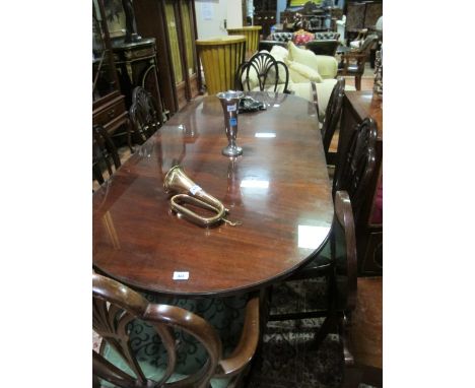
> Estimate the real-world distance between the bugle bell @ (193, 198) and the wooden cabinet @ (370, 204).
From the bugle bell @ (193, 198) to the wooden cabinet @ (370, 204) it is 2.6ft.
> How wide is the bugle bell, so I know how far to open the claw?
The physical width of the bugle bell comes out to 0.4ft.
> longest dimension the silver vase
Based on the photo, the length of the silver vase is estimated at 0.8ft.
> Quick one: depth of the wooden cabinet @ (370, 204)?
Measured from the camera, the wooden cabinet @ (370, 204) is 5.5ft away.
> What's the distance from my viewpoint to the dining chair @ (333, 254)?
Looking through the camera, the dining chair @ (333, 254) is about 4.5ft away.
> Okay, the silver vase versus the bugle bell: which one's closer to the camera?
Comparing the silver vase with the bugle bell, the nearer to the camera is the bugle bell.
